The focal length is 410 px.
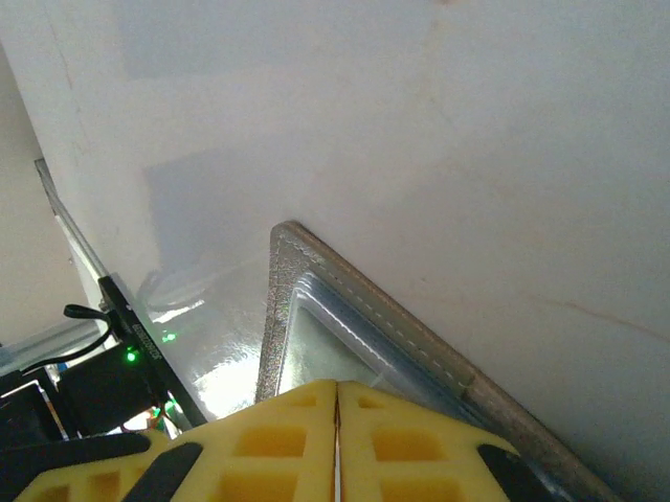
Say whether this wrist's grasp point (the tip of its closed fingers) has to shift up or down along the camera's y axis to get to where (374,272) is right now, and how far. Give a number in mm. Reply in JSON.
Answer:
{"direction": "up", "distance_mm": 29}

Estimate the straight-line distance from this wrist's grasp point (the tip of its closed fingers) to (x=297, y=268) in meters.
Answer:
0.033

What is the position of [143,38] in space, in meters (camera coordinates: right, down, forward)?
(-0.061, -0.068, 0.130)

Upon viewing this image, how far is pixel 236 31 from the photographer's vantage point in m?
0.092

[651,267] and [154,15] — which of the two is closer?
[651,267]

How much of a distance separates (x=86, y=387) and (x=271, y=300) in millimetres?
268

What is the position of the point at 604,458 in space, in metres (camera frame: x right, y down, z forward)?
(0.041, 0.032, 0.062)

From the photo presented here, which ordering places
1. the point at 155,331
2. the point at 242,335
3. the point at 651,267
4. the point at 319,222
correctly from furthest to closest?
the point at 155,331 > the point at 242,335 > the point at 319,222 > the point at 651,267

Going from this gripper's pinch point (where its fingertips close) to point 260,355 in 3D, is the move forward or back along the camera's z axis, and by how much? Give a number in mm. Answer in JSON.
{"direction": "forward", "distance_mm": 64}

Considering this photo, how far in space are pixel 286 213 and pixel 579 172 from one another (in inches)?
2.74

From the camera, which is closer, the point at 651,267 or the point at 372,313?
the point at 651,267

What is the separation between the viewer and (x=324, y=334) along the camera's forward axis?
4.04 inches

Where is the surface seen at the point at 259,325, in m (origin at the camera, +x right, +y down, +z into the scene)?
(-0.026, 0.027, 0.147)

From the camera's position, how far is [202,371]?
0.244 metres

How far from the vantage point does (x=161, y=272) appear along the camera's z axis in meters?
0.228

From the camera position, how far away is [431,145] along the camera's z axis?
6.5 centimetres

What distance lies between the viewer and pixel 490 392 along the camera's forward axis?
7.3 centimetres

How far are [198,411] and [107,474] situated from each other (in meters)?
0.210

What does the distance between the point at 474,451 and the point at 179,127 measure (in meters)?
0.126

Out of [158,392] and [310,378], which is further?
[158,392]

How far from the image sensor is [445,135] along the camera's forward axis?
0.062 meters

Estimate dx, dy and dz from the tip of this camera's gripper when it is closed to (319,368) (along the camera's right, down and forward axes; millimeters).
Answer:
(-5, -2, 17)

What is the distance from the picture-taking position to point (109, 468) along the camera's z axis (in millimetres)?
111

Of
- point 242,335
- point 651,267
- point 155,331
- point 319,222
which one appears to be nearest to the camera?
point 651,267

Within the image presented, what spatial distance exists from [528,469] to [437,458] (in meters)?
0.013

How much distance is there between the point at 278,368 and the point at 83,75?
175 mm

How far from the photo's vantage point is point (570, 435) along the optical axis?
0.065 metres
